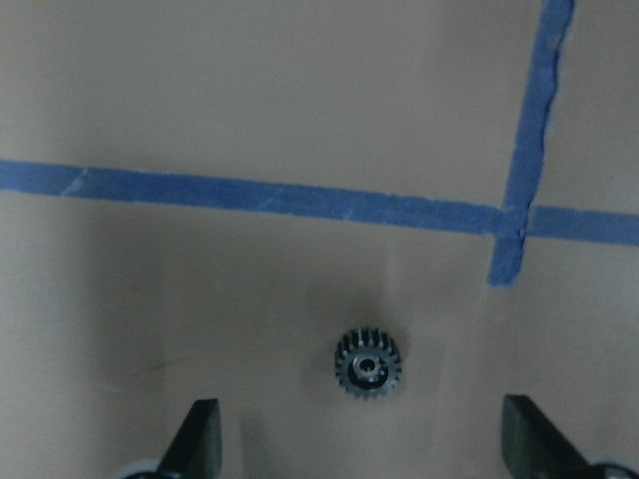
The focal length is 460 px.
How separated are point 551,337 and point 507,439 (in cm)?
3.7

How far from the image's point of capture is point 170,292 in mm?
155

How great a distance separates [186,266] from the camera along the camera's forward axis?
15.3cm

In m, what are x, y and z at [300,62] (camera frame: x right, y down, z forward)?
(-0.006, -0.052, 0.136)

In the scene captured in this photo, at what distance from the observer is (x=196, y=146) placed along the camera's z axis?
5.62 inches

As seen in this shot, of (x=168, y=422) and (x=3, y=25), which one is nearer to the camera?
(x=3, y=25)

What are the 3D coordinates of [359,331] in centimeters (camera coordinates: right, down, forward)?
(1.3, 3.0, 15.5)

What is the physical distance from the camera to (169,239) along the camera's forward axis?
0.494 feet

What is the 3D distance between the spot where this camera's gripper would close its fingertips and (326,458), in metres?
0.026

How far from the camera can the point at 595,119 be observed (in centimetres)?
13.7

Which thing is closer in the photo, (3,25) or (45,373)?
(3,25)

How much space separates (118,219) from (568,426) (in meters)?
0.170

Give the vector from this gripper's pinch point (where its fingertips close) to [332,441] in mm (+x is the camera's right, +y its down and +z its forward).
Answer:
(-8, 15, 7)

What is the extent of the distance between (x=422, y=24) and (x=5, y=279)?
0.514ft

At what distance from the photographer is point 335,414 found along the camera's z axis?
0.165m

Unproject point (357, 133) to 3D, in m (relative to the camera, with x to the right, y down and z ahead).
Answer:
(0.011, -0.033, 0.140)

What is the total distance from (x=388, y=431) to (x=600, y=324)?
8.1 cm

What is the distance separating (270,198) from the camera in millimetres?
146

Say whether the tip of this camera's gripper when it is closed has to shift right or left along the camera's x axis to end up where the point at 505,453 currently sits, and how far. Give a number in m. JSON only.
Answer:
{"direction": "right", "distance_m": 0.045}

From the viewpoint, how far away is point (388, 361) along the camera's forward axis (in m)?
0.153

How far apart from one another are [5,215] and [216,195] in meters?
0.070

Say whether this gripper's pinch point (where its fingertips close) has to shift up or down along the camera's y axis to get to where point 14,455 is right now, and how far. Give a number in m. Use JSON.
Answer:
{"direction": "down", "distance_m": 0.024}

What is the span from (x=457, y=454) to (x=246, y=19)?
0.162 m

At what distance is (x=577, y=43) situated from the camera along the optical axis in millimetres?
132
